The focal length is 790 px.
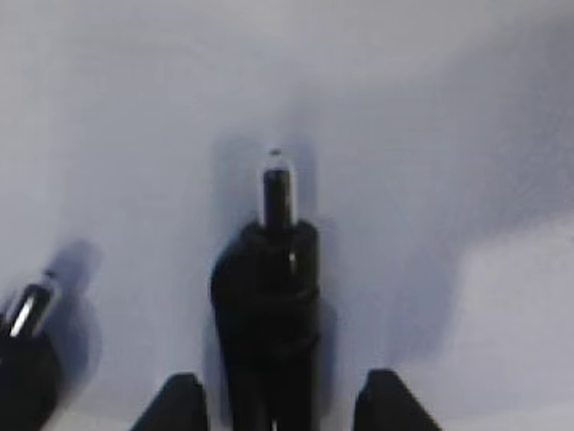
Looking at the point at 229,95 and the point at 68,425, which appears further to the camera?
the point at 68,425

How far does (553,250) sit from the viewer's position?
117mm

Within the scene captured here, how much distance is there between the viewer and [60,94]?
109 mm

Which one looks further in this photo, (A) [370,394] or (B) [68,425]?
(B) [68,425]

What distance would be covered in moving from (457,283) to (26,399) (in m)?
0.07

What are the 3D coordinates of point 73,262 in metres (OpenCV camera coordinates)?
(-0.032, 0.007, 0.118)

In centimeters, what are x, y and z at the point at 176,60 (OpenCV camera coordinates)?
(-1.5, -2.1, 10.7)

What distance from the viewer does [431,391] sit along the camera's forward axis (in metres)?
0.13

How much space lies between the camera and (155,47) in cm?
10.6

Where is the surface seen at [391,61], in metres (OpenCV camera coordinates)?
(0.014, -0.021, 0.107)

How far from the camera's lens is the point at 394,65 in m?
0.11

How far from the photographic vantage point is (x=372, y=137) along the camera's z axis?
0.364 ft

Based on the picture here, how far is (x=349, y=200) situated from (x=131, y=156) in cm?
3.2

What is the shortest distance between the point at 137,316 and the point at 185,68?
0.129 feet

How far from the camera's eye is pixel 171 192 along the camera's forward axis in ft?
0.37

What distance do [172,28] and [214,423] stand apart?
2.52 inches

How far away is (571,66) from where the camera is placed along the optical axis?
10.7 cm

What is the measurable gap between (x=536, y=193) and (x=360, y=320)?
3.2 cm

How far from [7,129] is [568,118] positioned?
7.8 centimetres

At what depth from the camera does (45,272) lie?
0.12m
